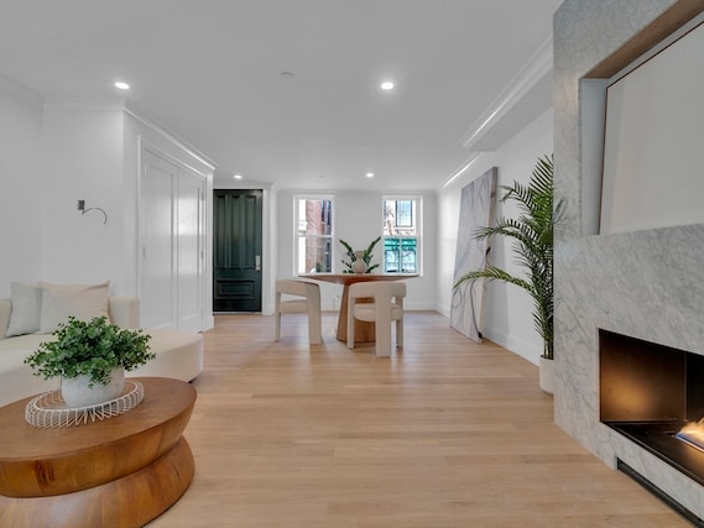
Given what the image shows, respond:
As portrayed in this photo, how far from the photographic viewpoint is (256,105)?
336cm

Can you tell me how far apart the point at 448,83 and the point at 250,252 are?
4844 mm

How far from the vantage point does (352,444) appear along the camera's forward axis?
74.7 inches

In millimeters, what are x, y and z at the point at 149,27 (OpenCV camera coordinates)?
(-1253, -1462, 2281)

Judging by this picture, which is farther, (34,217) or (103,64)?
(34,217)

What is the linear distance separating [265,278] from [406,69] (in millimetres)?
4797

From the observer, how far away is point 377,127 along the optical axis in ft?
12.8

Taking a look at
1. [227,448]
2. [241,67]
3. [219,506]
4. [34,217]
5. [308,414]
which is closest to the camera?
[219,506]

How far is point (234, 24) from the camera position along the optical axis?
2.23 m

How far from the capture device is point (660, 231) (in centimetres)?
141

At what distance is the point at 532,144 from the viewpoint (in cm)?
346

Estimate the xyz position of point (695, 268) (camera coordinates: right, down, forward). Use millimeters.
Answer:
(1214, 18, 1263)

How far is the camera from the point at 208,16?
2.17 meters

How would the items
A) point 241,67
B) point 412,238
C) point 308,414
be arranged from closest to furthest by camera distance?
point 308,414, point 241,67, point 412,238

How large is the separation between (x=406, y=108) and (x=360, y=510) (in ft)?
10.4

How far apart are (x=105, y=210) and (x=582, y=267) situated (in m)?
3.79

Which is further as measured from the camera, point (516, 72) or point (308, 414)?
point (516, 72)

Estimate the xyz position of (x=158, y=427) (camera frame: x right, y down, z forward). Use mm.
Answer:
(-706, 598, 1349)

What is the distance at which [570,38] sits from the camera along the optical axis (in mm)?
1962

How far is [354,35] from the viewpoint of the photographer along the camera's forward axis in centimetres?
232

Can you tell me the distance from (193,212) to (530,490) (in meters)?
4.71

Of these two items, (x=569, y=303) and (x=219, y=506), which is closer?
(x=219, y=506)

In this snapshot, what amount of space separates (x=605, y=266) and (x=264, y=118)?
3.20m
